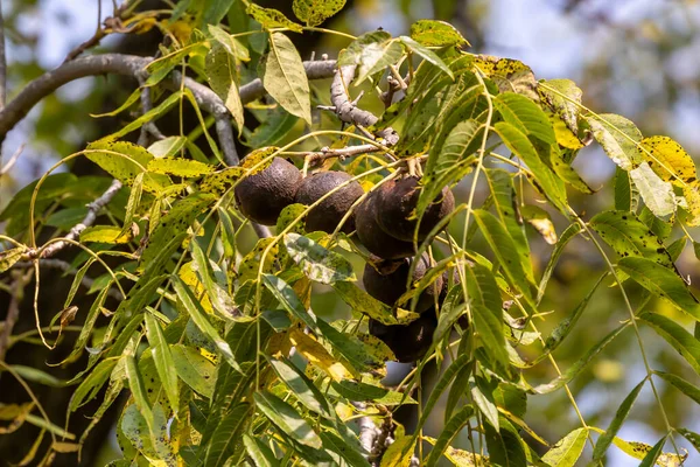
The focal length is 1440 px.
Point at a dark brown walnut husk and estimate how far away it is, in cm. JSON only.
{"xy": [405, 207], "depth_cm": 95.8}
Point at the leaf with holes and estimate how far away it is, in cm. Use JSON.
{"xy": [317, 260], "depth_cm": 94.6}
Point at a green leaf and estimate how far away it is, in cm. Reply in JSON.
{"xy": [510, 214], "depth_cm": 87.1}
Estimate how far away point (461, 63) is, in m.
0.96
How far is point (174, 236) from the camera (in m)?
1.00
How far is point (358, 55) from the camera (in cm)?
91.3
